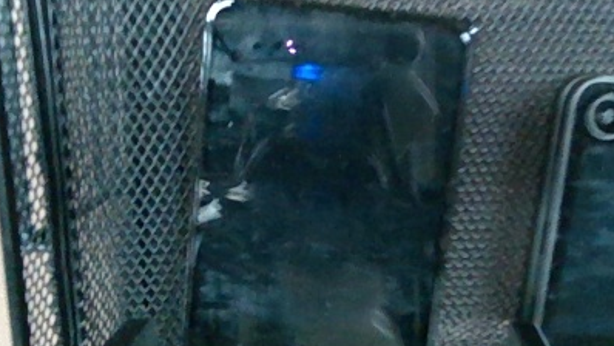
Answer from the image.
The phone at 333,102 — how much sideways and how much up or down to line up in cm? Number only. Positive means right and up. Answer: 0.0, 6.5
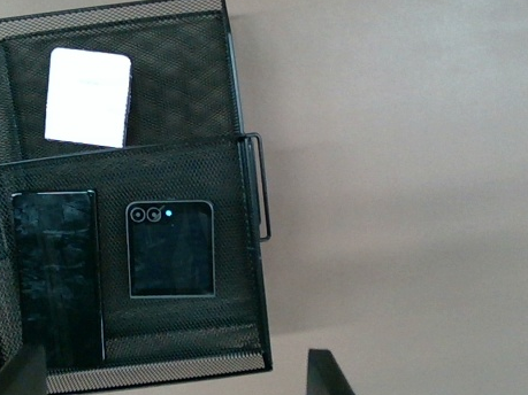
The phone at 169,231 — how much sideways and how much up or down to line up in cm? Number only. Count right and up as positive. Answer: -2.0, 0.9
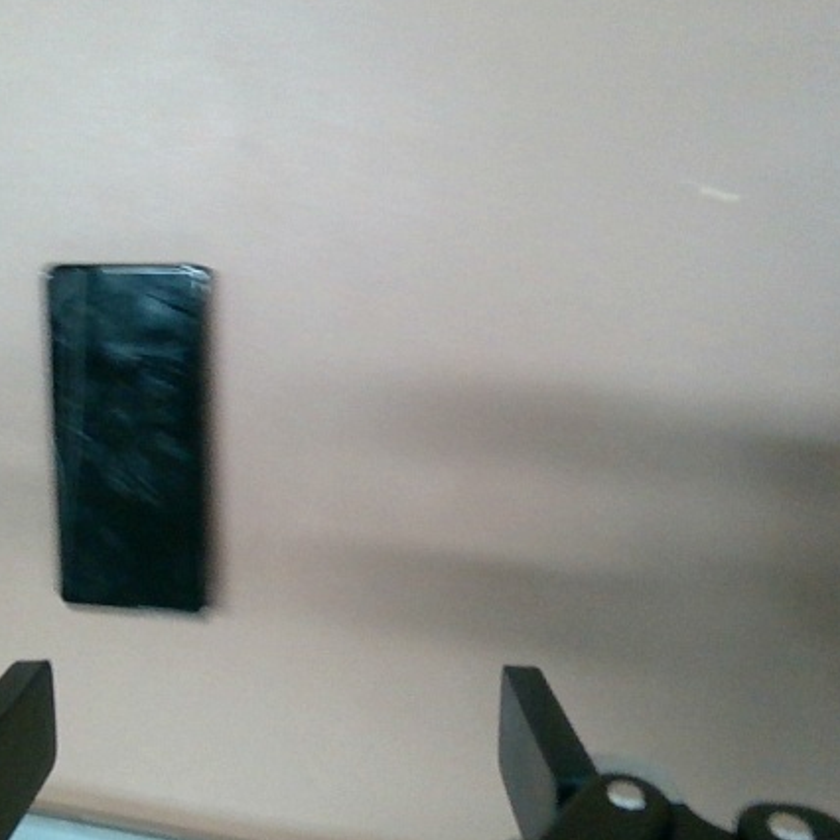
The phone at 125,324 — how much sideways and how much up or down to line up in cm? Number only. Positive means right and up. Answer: -7.8, 7.6
